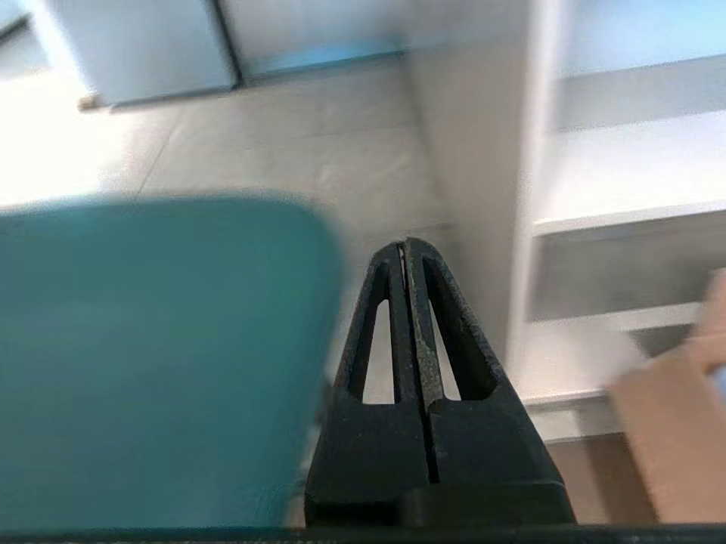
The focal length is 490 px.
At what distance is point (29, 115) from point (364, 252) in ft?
6.85

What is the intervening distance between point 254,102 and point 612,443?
181.8 centimetres

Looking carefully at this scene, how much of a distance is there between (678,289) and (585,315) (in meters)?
0.18

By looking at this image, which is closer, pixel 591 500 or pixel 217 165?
pixel 591 500

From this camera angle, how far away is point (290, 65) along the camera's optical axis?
85.68 inches

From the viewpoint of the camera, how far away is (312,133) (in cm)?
175.9

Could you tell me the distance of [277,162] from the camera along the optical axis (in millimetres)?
1652

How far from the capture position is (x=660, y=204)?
1.652ft

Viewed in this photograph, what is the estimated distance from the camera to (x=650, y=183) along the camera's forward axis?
53.3 cm

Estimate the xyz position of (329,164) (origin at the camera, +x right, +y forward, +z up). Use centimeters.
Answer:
(-10.7, 159.6, 35.4)

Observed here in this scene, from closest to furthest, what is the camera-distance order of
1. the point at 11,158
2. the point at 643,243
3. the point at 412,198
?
1. the point at 643,243
2. the point at 412,198
3. the point at 11,158

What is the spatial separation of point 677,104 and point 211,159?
148.5 centimetres

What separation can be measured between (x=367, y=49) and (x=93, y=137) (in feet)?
4.03

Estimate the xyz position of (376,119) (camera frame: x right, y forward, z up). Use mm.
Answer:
(54, 1763, 556)

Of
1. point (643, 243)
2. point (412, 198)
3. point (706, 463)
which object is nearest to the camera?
point (706, 463)

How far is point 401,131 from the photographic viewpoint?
166.9cm

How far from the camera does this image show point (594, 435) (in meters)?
0.80

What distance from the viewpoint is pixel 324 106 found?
6.270 feet

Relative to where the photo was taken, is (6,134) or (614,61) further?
(6,134)

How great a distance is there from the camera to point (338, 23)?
202.9 cm

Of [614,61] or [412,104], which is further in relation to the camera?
[412,104]

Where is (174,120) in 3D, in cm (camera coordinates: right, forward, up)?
(-79.2, 205.2, 64.0)

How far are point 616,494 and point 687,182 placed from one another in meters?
0.49
